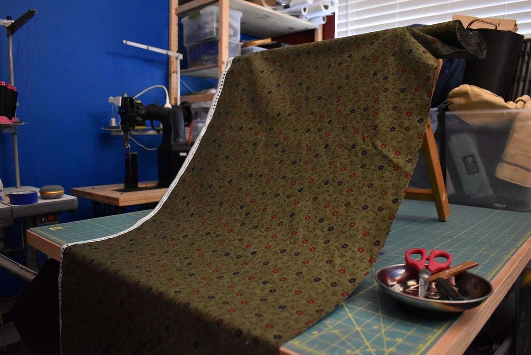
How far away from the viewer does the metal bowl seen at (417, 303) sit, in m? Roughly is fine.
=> About 0.92 metres from the camera.
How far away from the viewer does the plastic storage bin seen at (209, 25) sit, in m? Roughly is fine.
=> About 2.39 metres from the camera.
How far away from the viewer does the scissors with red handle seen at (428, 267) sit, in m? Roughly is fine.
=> About 1.02 metres from the camera.
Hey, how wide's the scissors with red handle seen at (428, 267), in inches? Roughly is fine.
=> Around 3 inches across.
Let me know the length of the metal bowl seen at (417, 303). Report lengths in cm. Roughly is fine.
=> I'd say 21 centimetres.
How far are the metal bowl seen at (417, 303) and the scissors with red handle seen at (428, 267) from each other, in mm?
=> Best guess: 127 millimetres.
